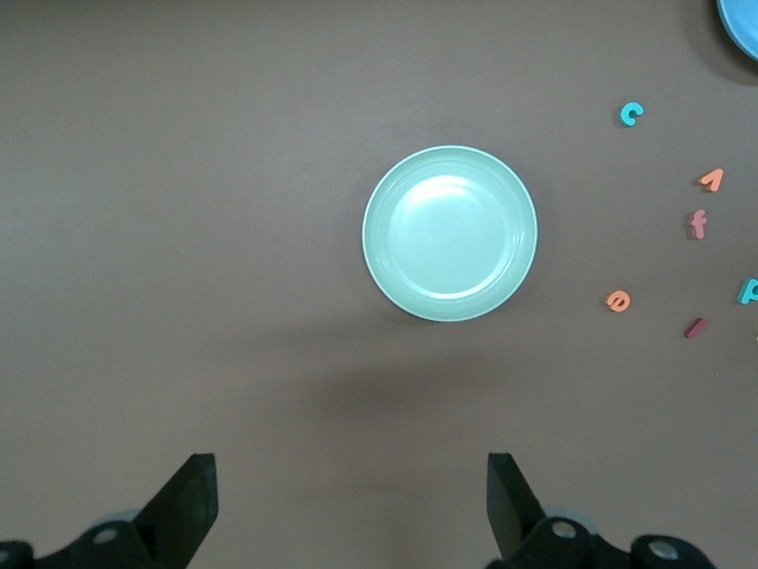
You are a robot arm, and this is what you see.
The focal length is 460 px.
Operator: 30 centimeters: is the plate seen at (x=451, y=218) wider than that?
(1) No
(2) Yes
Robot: 1
